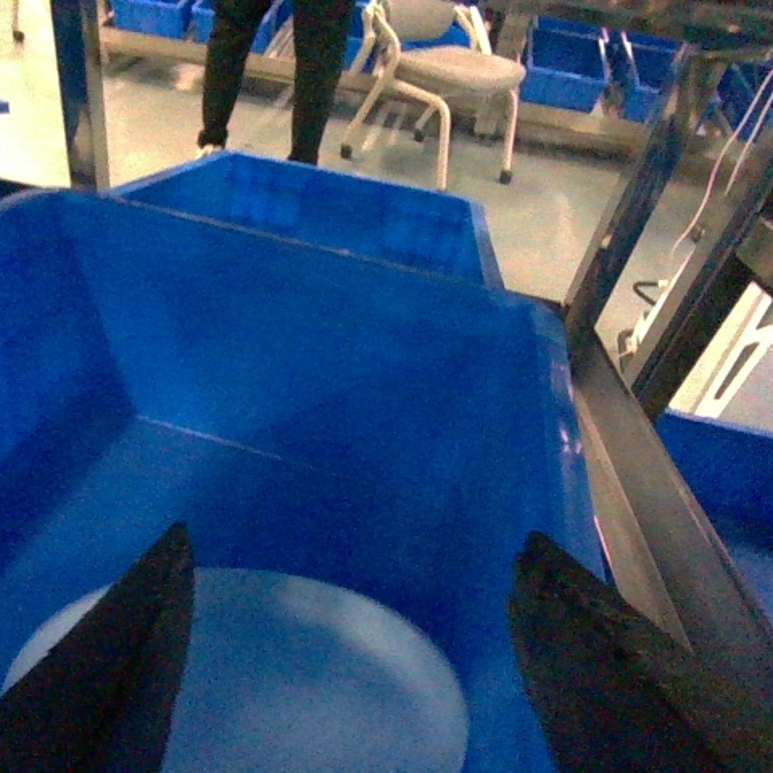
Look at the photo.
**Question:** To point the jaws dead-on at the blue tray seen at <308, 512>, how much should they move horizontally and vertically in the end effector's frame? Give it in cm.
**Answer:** left by 0.3; down by 21.2

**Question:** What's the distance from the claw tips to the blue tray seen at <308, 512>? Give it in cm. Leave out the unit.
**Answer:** 33.5

